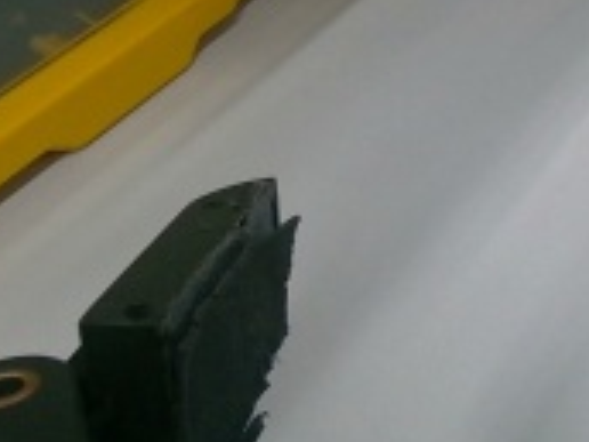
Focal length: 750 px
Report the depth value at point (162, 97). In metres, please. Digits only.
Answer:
0.281
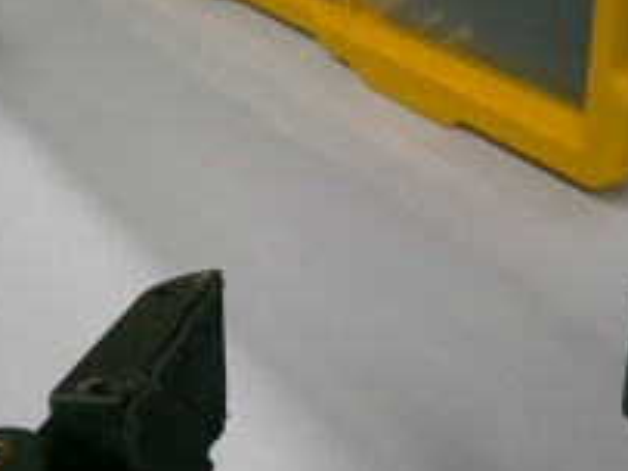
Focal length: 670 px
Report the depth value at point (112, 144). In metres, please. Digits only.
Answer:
0.311
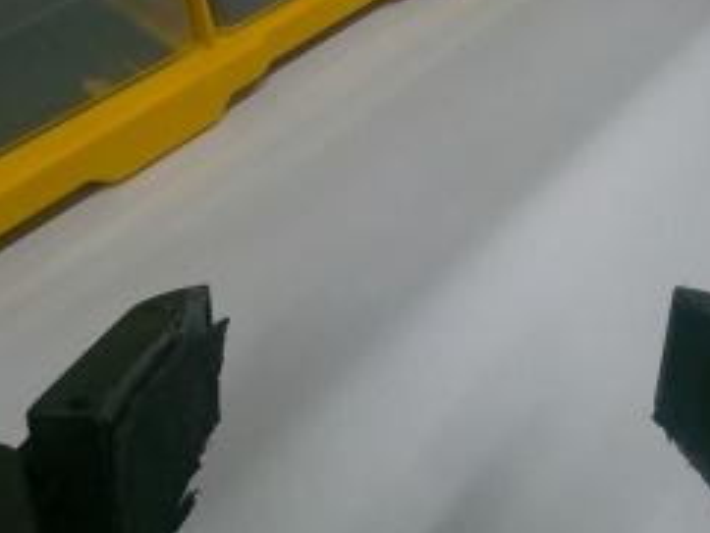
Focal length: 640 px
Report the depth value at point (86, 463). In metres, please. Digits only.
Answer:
0.068
